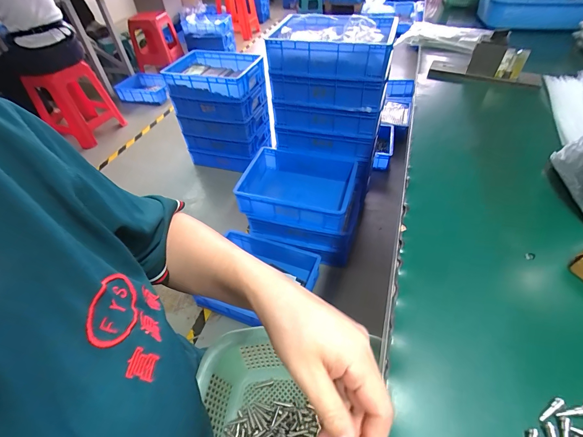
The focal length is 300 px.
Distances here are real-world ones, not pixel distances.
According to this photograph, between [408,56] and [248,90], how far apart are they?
1788 mm

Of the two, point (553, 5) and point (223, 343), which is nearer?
point (223, 343)

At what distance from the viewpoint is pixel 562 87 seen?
54.3cm

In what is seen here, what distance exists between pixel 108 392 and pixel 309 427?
255 millimetres

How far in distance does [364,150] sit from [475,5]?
0.534 meters

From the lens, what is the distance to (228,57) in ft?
4.845

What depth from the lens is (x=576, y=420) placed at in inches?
8.73

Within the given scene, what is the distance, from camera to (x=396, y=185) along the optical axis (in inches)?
59.72

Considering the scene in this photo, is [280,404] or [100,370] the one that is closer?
[100,370]

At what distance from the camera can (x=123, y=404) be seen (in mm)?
162

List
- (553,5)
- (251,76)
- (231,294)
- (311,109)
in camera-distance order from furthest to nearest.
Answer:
(251,76) → (311,109) → (553,5) → (231,294)

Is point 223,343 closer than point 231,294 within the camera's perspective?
No

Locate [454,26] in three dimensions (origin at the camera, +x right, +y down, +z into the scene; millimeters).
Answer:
(434, -511, 793)

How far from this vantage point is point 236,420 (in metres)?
0.343

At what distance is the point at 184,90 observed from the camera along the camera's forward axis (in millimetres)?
1385

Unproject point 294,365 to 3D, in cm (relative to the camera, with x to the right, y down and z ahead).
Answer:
(0.2, 10.0, 20.3)

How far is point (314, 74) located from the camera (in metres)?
0.988

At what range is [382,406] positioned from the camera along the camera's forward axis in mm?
187

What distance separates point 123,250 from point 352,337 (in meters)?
0.175

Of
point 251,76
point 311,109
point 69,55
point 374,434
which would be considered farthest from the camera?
point 69,55

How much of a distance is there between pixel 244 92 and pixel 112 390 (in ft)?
4.481

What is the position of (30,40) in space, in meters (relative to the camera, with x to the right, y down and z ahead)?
(-1.291, -0.879, 1.474)

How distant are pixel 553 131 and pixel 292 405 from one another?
56.2cm
